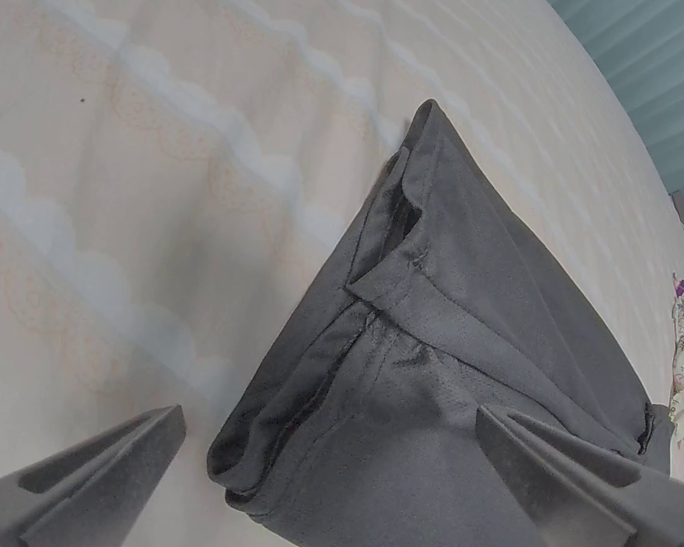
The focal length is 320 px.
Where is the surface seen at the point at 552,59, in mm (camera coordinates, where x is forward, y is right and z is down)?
(421, 364, -358)

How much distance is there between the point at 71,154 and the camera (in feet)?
0.293

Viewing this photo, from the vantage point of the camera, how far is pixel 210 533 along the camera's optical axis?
8.6 cm

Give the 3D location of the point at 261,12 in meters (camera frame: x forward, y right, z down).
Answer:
(0.148, -0.046, -0.151)

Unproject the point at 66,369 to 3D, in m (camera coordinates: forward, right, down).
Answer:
(0.078, -0.085, 0.031)

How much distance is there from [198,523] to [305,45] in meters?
0.227

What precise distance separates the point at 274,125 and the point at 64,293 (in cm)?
10.8

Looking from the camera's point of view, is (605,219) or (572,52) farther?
(572,52)

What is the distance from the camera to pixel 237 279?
113 mm

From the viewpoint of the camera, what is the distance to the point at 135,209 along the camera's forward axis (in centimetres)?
9.9

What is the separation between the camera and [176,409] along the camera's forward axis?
0.088m

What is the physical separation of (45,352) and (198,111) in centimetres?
10.8

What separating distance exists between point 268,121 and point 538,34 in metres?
0.620

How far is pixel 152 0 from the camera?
11.6 centimetres

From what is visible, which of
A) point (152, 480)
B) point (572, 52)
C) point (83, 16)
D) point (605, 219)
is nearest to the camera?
point (152, 480)

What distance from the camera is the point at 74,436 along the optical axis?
0.243 ft

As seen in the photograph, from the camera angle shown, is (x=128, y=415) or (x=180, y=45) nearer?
(x=128, y=415)

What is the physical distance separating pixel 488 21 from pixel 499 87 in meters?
0.158

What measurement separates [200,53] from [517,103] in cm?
29.4

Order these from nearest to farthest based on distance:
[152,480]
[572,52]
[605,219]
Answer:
1. [152,480]
2. [605,219]
3. [572,52]

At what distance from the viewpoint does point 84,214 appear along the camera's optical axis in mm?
89

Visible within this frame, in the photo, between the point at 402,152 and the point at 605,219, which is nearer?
the point at 402,152

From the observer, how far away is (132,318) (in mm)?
92
